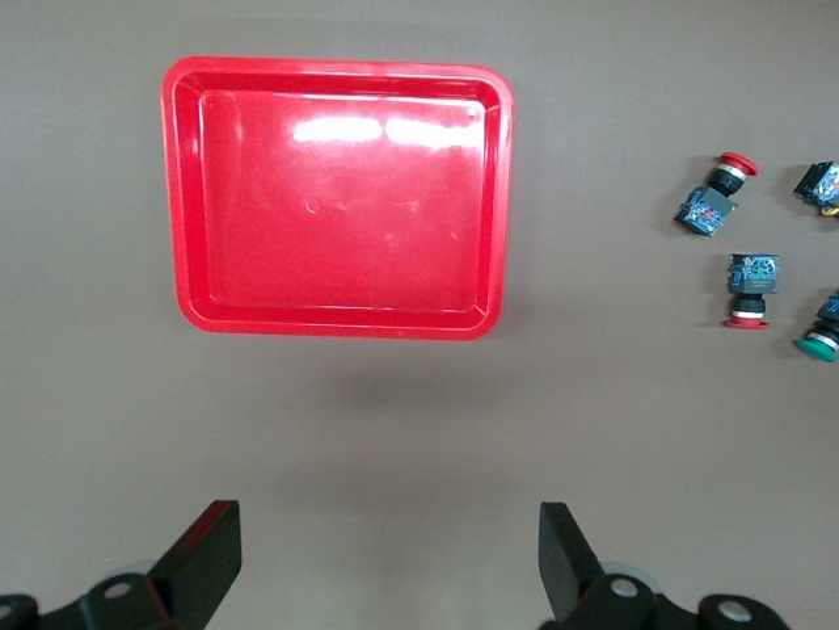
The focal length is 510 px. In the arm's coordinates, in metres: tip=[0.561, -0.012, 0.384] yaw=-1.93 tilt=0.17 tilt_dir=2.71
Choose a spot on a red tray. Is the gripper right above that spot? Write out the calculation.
Red tray: at (340, 66)
Spot straight below the gripper: (418, 285)
Error right in the image: about -0.067 m
Error up in the image: about 0.210 m
Image right, in the arm's axes = (cos(yaw), sin(yaw)) = (cos(-1.93), sin(-1.93)) = (-0.352, -0.936)
Image up, in the arm's axes = (-sin(yaw), cos(yaw)) = (0.936, -0.352)
Move = error right * image right + error up * image up = -0.067 * (-0.352, -0.936) + 0.210 * (0.936, -0.352) = (0.220, -0.011) m
New position = tip + move = (0.561, -0.012) + (0.220, -0.011) = (0.781, -0.023) m
Distance to move = sqrt(0.220^2 + (-0.011)^2) = 0.220 m
Lined up (within 0.02 m)? 0.220 >= 0.02, so no
